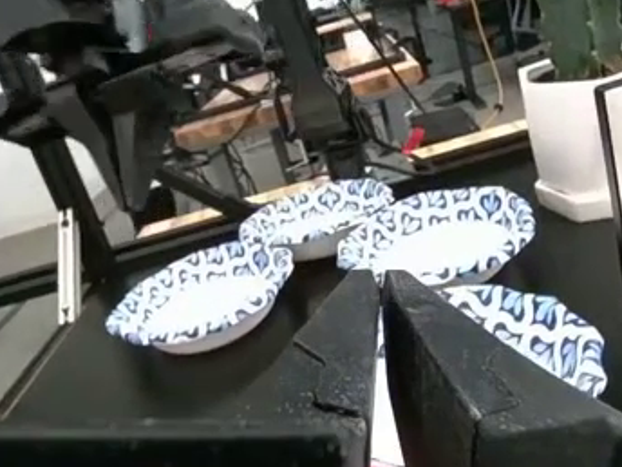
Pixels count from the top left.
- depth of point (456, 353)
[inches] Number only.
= 2.9
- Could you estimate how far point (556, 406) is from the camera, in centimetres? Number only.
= 6.0
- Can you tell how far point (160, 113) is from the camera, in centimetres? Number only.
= 36.9
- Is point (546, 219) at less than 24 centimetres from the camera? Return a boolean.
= false
